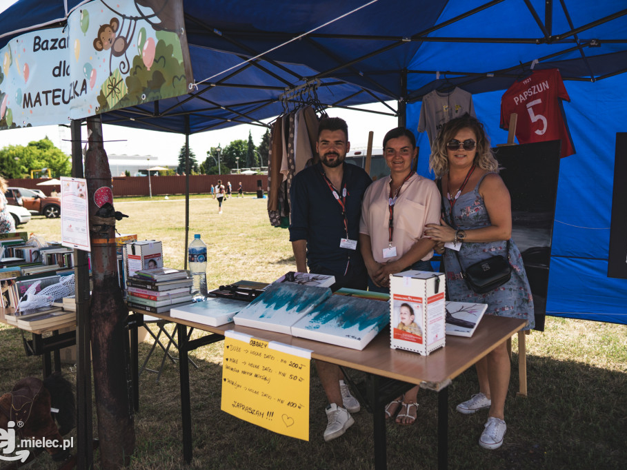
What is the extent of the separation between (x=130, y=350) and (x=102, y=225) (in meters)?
1.31

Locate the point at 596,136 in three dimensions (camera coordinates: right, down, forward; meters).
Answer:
(2.63, -0.91, 4.16)

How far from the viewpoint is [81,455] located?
2.07 m

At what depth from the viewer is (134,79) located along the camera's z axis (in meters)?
1.58

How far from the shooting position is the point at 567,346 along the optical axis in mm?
4022

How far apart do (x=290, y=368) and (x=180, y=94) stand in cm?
103

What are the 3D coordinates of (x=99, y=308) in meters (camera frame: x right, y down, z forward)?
(-1.06, 0.36, 2.18)

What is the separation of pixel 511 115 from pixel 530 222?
779 mm

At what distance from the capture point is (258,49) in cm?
291

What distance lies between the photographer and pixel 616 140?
2710 millimetres

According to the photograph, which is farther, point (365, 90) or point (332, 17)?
point (365, 90)

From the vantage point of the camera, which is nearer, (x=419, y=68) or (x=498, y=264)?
(x=498, y=264)

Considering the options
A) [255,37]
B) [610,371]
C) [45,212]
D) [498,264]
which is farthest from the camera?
[45,212]

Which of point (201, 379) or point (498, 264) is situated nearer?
point (498, 264)

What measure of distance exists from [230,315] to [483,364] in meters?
1.70

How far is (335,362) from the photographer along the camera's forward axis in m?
1.57

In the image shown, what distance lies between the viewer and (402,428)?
106 inches

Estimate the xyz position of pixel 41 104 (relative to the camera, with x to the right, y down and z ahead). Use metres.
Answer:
(-1.28, -0.61, 2.07)

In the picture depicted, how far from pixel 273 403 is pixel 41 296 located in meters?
1.60

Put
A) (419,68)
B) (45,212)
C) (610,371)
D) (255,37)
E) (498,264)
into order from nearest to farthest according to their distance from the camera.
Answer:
(498,264) → (255,37) → (610,371) → (419,68) → (45,212)

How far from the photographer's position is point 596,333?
14.3 ft

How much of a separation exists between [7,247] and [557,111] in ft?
14.4

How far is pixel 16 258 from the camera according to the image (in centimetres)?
319
